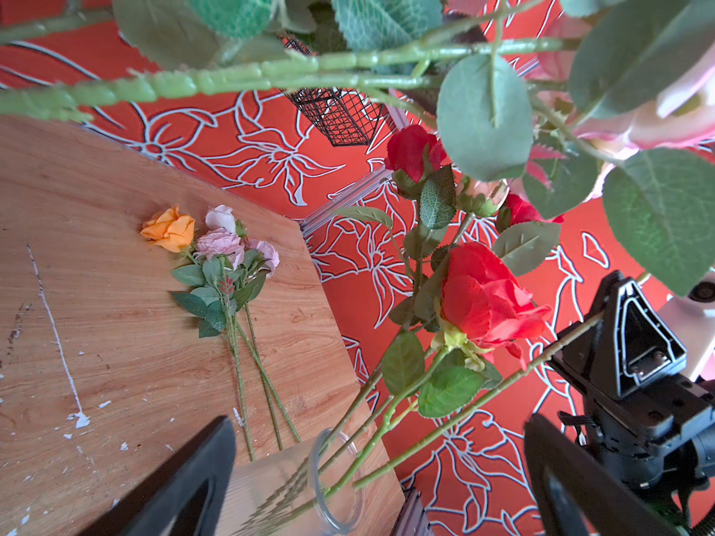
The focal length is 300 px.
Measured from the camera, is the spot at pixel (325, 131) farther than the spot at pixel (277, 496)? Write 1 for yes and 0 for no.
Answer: 1
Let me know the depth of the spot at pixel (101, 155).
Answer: approx. 44.3 cm
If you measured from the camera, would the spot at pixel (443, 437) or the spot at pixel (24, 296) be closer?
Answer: the spot at pixel (24, 296)
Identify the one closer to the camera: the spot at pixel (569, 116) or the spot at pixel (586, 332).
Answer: the spot at pixel (569, 116)
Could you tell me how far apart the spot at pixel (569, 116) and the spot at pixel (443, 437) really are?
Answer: approx. 78.5 cm
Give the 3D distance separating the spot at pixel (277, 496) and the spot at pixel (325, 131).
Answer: approx. 45.1 cm
